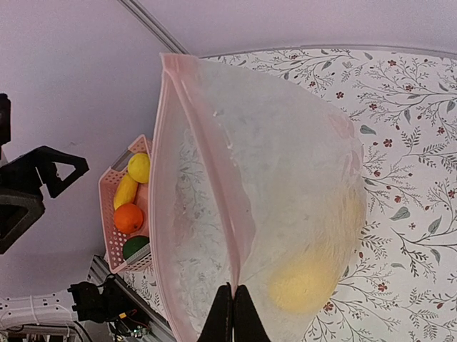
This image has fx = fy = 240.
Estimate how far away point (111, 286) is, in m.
0.544
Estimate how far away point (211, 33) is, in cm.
63.4
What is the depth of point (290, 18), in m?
0.484
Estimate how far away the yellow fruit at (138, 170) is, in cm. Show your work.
Physical size ≈ 7.2 cm
Edges: (138, 153), (138, 182)
Apparent size = 182 − 153 = 29 px
Depth = focal length × physical size ÷ apparent size = 240 × 7.2 ÷ 29 = 59.6 cm
